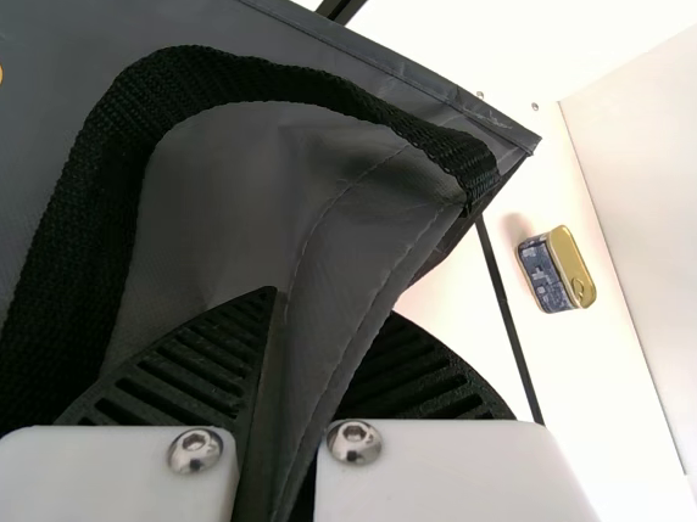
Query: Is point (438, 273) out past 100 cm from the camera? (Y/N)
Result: N
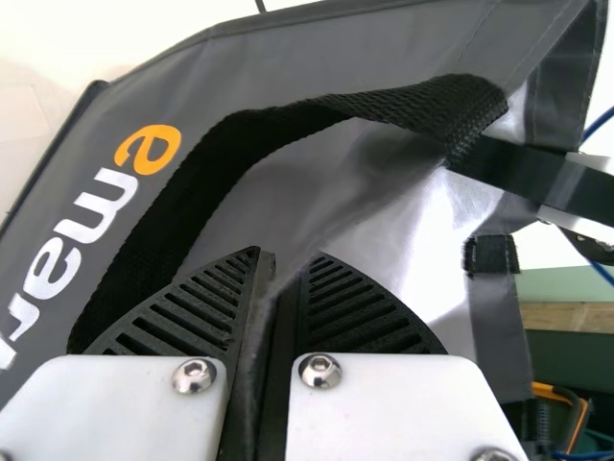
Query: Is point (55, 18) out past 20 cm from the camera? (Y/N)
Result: Y
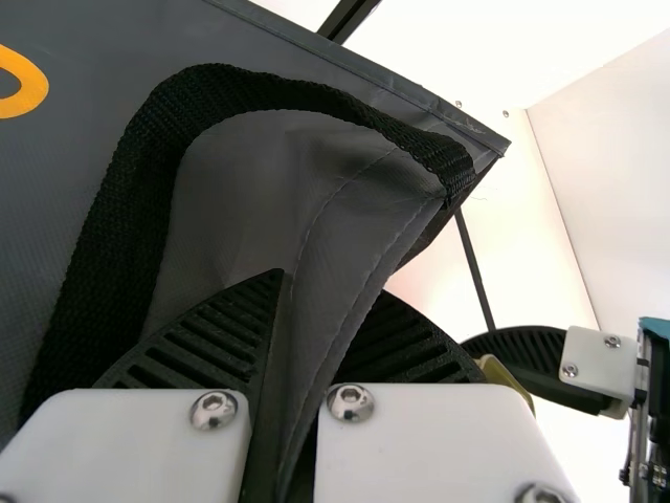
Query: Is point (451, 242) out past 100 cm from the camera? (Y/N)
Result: N
